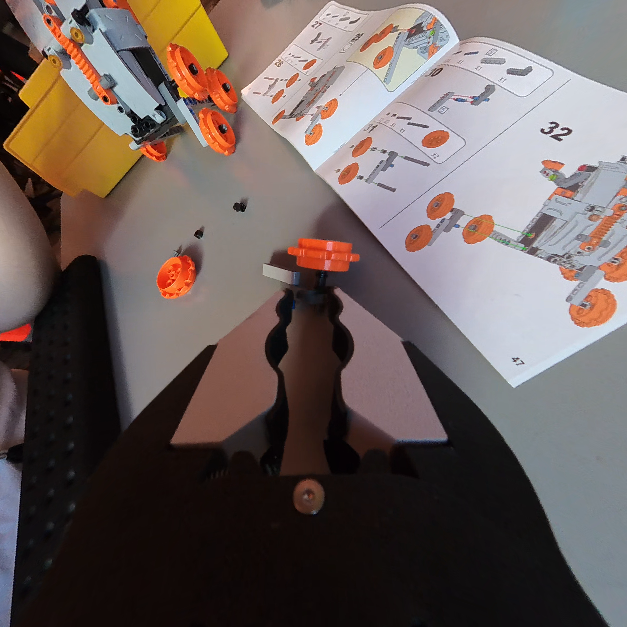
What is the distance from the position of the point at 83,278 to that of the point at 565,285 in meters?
0.407

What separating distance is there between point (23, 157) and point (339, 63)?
1.226ft

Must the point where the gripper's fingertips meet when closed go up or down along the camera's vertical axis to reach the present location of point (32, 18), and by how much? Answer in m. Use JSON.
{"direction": "up", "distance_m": 0.208}

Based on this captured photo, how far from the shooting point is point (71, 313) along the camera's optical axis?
0.882 ft

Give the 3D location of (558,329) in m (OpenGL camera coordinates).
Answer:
(0.099, -0.006, -0.107)

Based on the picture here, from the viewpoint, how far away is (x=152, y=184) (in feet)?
1.077

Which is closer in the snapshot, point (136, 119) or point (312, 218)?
point (312, 218)

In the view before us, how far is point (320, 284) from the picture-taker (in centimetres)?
15.2

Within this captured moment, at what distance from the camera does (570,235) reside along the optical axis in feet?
0.376

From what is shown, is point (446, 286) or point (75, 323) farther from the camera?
point (75, 323)

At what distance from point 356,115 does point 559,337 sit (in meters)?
0.187

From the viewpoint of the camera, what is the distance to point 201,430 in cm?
6.6

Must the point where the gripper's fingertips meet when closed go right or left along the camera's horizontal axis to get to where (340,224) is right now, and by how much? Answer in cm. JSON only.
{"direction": "right", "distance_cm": 1.9}

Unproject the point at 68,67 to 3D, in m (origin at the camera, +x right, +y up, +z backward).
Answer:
(-0.195, 0.195, -0.209)

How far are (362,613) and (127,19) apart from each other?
0.364 metres

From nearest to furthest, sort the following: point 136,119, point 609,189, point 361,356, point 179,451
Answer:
point 179,451 < point 361,356 < point 609,189 < point 136,119

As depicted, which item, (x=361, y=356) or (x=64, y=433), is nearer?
(x=361, y=356)

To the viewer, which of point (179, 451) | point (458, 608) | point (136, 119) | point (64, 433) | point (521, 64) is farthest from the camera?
point (136, 119)

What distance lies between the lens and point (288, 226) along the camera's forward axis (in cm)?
19.7

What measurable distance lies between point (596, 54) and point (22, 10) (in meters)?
0.379

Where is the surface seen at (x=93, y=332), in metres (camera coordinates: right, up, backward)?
(-0.213, -0.018, -0.255)

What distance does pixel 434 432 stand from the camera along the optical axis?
65 mm

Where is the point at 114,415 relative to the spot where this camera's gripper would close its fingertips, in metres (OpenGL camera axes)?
(-0.160, -0.096, -0.061)

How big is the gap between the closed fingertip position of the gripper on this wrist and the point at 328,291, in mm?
15

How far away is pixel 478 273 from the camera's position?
0.415 ft

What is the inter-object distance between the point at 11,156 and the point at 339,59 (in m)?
4.006

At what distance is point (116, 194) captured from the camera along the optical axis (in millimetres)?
375
